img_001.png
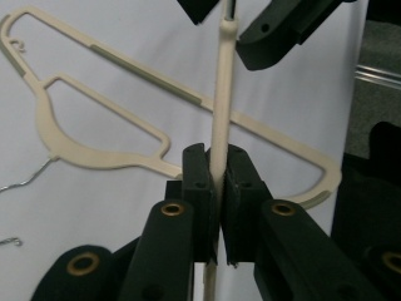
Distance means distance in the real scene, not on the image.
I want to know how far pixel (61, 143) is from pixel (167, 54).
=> 146mm
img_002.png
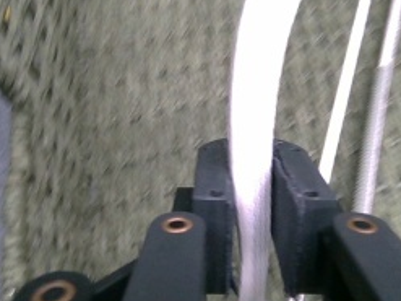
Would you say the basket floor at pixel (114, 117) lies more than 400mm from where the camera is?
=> no
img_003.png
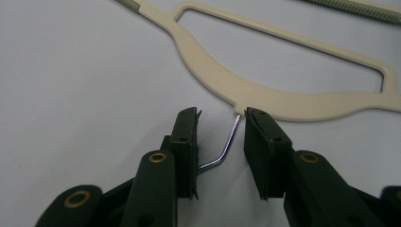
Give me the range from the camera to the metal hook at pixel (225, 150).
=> 108mm
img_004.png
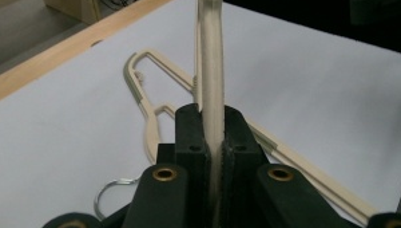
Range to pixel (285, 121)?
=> 392mm
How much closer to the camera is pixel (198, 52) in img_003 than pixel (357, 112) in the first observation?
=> 909mm
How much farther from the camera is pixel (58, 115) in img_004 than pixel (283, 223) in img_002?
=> 307mm
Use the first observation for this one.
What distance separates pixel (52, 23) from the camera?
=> 319mm
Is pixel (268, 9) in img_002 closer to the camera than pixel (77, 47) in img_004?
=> yes
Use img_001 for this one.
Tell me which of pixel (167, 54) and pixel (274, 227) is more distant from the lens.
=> pixel (167, 54)
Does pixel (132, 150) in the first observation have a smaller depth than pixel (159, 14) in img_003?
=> no
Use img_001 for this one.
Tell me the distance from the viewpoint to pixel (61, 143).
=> 235mm
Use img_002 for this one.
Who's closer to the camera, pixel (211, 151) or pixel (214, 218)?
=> pixel (214, 218)
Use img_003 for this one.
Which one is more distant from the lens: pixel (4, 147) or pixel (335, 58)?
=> pixel (335, 58)
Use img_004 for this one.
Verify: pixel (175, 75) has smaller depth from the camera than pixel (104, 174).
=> no
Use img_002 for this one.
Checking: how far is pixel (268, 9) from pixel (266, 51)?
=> 11mm
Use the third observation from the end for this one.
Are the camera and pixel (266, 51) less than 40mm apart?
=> no
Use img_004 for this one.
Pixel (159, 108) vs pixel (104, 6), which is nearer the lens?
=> pixel (159, 108)
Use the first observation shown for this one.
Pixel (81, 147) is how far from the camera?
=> 234mm
